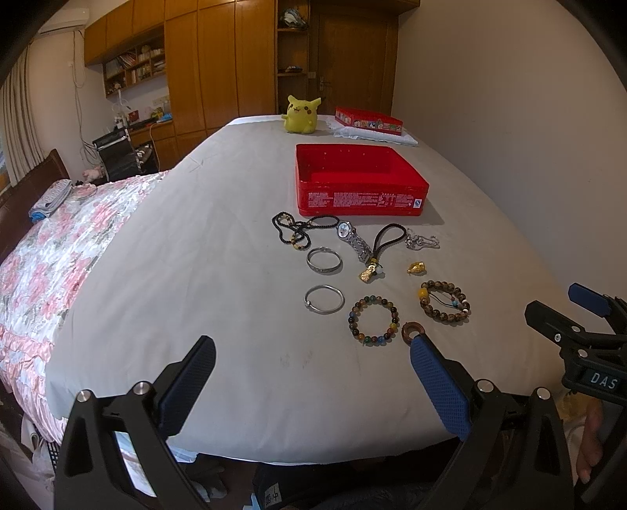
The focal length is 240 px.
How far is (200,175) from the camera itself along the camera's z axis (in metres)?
0.56

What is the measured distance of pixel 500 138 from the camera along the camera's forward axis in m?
0.87

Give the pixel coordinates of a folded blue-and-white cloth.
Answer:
(50, 198)

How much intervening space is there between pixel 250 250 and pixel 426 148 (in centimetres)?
90.7

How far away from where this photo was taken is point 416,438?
178 millimetres

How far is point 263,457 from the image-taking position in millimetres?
172

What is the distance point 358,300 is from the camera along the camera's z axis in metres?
0.30

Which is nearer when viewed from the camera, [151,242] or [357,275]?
[357,275]

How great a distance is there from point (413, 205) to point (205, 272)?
384 millimetres

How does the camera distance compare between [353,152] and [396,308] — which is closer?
[396,308]

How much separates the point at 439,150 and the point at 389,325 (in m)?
1.85

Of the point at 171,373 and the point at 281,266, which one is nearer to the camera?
the point at 171,373

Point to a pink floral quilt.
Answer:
[59,251]

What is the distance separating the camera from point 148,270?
32.0 centimetres

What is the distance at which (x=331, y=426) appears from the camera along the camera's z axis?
19.1 centimetres

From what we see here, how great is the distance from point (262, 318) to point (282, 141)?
2.296 ft

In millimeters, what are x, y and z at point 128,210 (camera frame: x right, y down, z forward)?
(-1056, -321, 1047)

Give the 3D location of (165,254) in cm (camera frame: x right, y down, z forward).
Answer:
(-24.7, -2.1, 34.7)

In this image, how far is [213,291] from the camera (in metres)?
0.30
